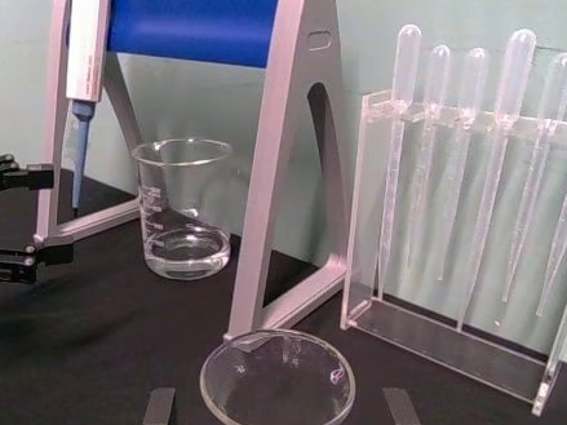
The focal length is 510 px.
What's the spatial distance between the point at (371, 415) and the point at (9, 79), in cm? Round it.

78 centimetres

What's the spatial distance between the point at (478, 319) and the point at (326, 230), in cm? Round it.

16 centimetres

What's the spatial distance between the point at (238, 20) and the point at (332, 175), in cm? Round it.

14 centimetres

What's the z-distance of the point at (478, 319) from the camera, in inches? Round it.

16 inches

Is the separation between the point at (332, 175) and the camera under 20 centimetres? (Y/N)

N

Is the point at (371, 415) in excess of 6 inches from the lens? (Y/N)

Y

